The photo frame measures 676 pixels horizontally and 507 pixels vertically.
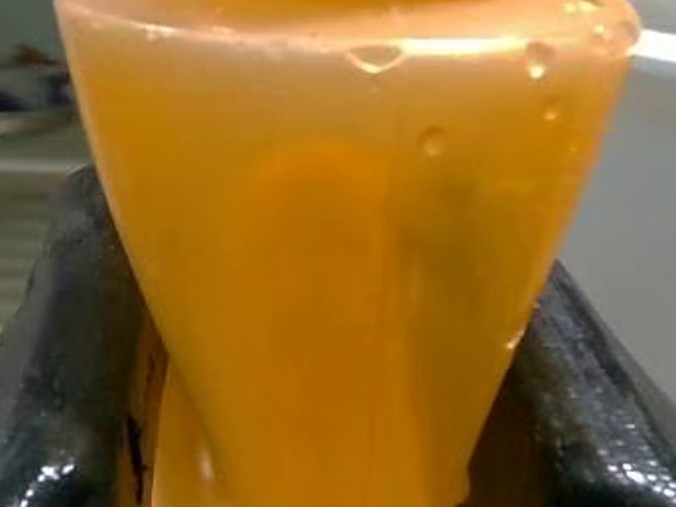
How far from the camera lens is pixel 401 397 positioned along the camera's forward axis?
0.064 metres

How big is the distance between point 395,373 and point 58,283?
28 mm

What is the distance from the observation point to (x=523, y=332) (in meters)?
0.069

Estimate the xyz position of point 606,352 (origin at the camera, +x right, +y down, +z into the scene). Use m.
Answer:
(0.021, 0.008, 0.069)

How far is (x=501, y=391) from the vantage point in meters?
0.069

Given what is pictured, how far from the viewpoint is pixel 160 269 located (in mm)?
61

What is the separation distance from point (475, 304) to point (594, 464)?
14mm

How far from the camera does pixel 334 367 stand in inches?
2.43

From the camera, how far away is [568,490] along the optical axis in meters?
0.062

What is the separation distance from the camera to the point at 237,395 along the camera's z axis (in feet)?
0.209

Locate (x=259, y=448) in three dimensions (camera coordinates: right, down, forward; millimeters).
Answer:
(-7, 16, 66)

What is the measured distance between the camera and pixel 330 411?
0.064 m

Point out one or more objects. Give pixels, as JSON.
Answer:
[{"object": "bottle", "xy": [353, 255]}]

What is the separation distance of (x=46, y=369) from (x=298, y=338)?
1.9 cm
